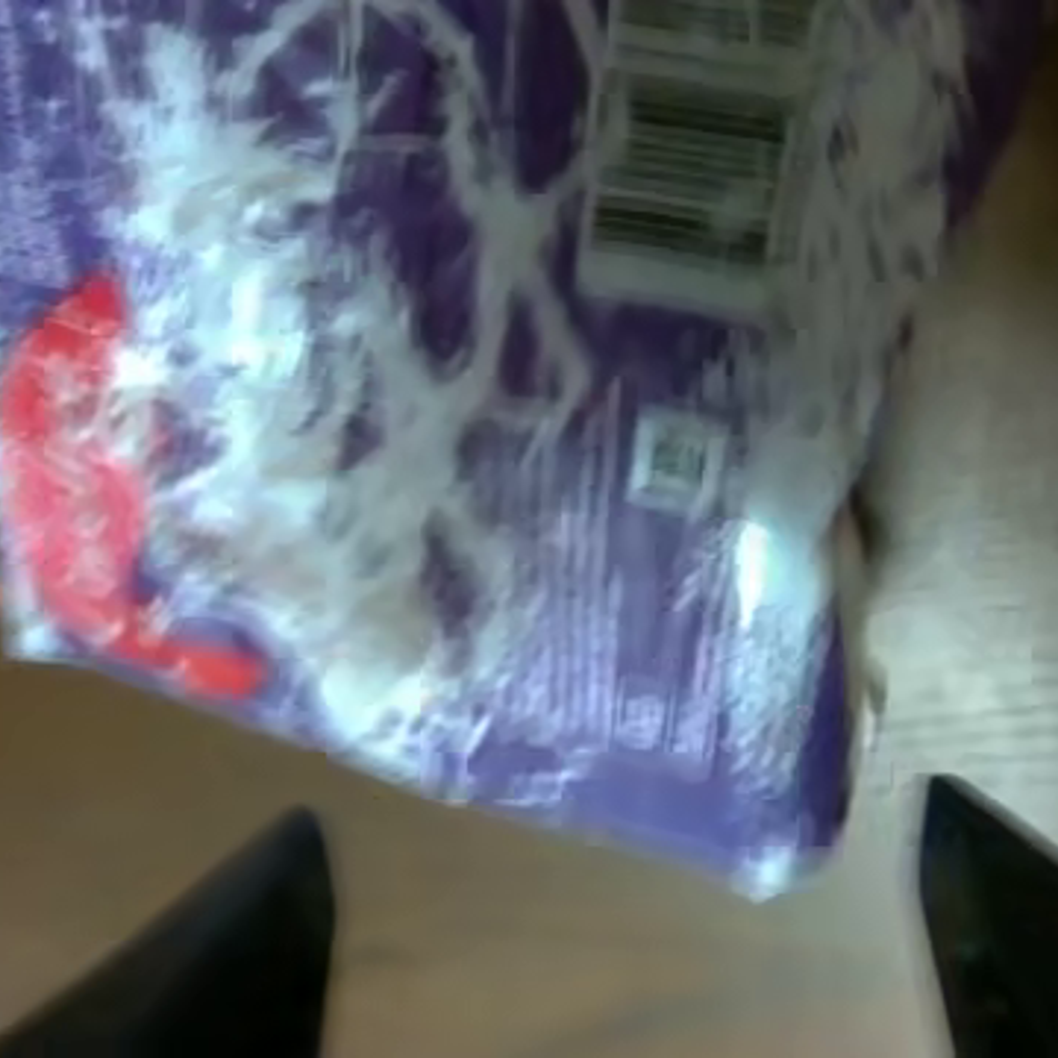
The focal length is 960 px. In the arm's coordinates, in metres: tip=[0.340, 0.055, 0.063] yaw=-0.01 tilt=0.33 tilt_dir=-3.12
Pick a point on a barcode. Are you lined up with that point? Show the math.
Barcode: pixel (695, 148)
Spot straight below the gripper: (744, 559)
Gap right in the image ≈ 0.000 m
Gap up in the image ≈ 0.066 m
Image right, in the arm's axes = (cos(yaw), sin(yaw)) = (cos(-0.01), sin(-0.01)) = (1.000, -0.010)
Image up, in the arm's axes = (-sin(yaw), cos(yaw)) = (0.010, 1.000)
Move = gap right * image right + gap up * image up = 0.000 * (1.000, -0.010) + 0.066 * (0.010, 1.000) = (0.001, 0.066) m
New position = tip + move = (0.340, 0.055) + (0.001, 0.066) = (0.341, 0.121) m
Length of the move = sqrt(0.001^2 + 0.066^2) = 0.066 m
Lined up (within 0.02 m)? 0.066 >= 0.02, so no
